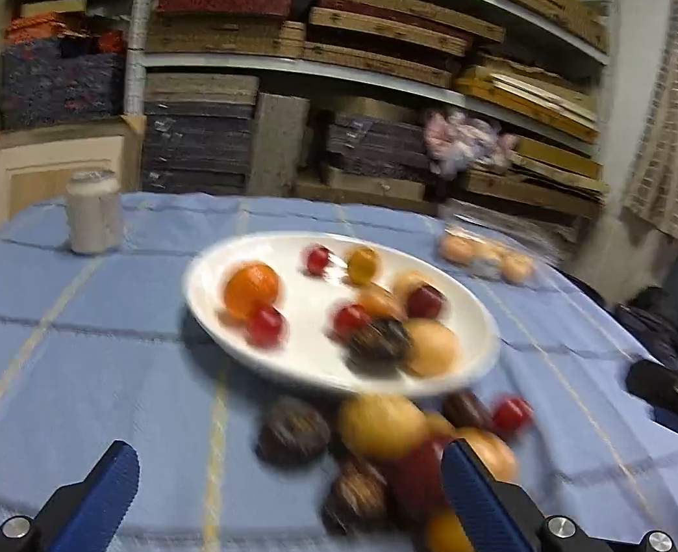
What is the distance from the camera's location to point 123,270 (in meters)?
0.370

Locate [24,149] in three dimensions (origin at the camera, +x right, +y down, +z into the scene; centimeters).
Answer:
(-107.1, -50.1, 103.6)

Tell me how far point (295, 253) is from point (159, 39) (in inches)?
45.66

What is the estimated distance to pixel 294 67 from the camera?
1226 mm

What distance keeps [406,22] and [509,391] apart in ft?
4.601

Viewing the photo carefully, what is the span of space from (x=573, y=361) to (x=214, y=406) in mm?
360

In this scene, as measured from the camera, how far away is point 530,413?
244 mm

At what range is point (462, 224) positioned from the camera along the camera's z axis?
0.561 m

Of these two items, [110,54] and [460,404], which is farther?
[110,54]

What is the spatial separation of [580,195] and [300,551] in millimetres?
1797

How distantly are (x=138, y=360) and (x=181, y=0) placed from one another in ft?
4.065

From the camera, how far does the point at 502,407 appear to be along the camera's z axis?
24.5 centimetres

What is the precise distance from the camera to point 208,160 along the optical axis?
1327 mm

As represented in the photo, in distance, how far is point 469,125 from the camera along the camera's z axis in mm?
1401

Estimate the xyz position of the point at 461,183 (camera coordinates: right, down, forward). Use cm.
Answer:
(45.1, -34.7, 139.8)

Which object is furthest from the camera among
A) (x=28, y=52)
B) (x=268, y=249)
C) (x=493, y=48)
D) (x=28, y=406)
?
(x=493, y=48)

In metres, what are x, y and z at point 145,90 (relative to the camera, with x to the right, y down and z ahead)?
(-0.644, -0.677, 1.175)

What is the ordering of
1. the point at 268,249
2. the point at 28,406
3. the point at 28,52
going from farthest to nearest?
the point at 28,52, the point at 268,249, the point at 28,406

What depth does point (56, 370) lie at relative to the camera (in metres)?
0.220

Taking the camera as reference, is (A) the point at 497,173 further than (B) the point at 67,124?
Yes

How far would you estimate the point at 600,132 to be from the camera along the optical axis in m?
1.454

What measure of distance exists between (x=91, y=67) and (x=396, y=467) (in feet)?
5.186
